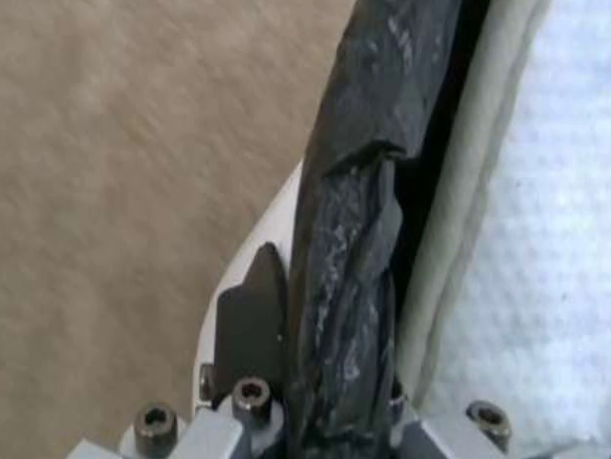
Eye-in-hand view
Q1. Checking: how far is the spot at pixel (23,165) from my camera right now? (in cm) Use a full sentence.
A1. The spot at pixel (23,165) has a depth from the camera of 37.4cm.

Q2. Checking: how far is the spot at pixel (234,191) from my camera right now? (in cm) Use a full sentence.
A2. The spot at pixel (234,191) has a depth from the camera of 41.9cm.

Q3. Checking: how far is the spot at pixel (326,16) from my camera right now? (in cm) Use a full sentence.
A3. The spot at pixel (326,16) has a depth from the camera of 52.1cm.

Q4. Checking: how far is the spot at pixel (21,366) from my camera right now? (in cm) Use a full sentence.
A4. The spot at pixel (21,366) has a depth from the camera of 32.2cm.

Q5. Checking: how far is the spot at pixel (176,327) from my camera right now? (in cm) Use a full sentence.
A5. The spot at pixel (176,327) has a depth from the camera of 36.5cm.

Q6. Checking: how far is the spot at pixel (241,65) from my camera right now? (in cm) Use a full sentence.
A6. The spot at pixel (241,65) has a depth from the camera of 46.8cm.

